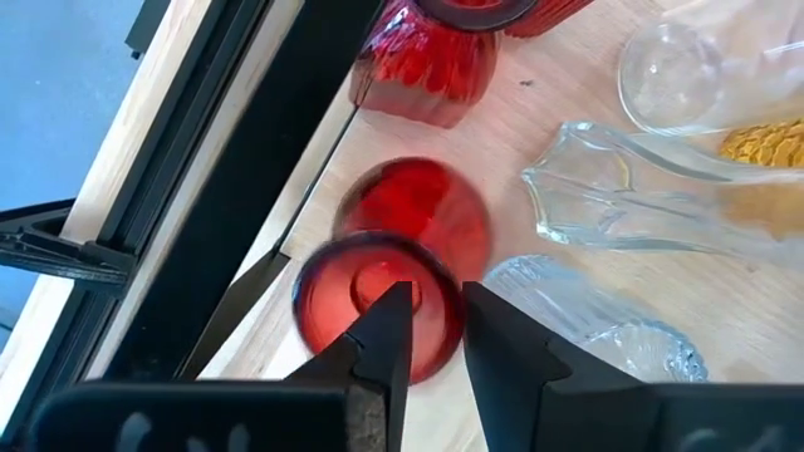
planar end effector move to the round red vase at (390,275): 1.4 centimeters left, then 0.8 centimeters up
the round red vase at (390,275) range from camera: 10.6 centimeters
